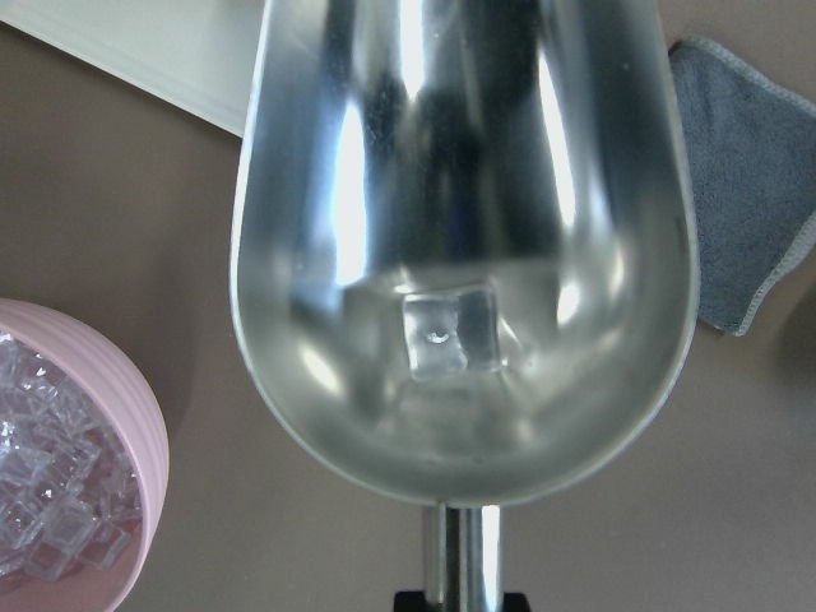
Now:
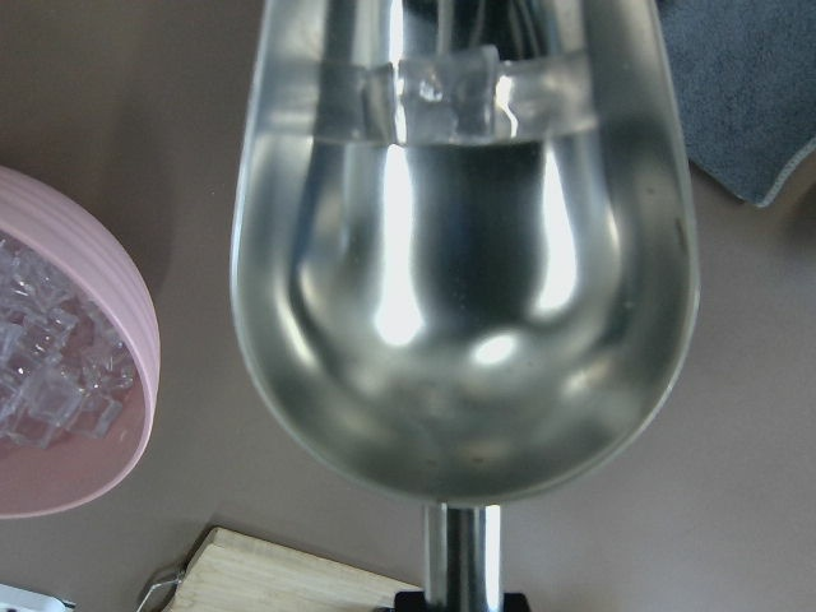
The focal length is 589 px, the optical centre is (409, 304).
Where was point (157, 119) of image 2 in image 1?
[187, 273]
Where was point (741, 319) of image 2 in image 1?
[750, 453]
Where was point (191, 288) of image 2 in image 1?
[208, 425]
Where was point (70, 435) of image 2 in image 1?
[79, 566]
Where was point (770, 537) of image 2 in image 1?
out of view
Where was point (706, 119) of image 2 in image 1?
hidden
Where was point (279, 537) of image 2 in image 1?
out of view
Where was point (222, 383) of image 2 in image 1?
[231, 523]
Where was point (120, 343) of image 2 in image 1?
[135, 472]
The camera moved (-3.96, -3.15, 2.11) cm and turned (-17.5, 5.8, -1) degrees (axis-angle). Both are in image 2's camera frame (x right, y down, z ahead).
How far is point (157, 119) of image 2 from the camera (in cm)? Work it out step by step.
In image 1: (187, 273)
Lens distortion: small
With the camera's turn undone = (187, 273) rotated by (17.5, -5.8, 1) degrees = (99, 72)
Disparity in x = 99 - 157 = -58 px
Pixels from centre = 99 - 409 = -310 px
Depth = (focal length · move right - pixels from centre · move ahead) / disparity = (589 · (-3.96) - (-310) · 2.11) / (-58) = (-2332.44 - (-654.1)) / (-58) = -1678.34 / (-58) = 28.9 cm
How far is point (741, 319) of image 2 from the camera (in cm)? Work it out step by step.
In image 1: (750, 453)
Lens distortion: small
With the camera's turn undone = (750, 453) rotated by (17.5, -5.8, 1) degrees = (665, 272)
Disparity in x = 665 - 741 = -76 px
Pixels from centre = 665 - 409 = 256 px
Depth = (focal length · move right - pixels from centre · move ahead) / disparity = (589 · (-3.96) - 256 · 2.11) / (-76) = (-2332.44 - 540.16) / (-76) = -2872.6 / (-76) = 37.8 cm
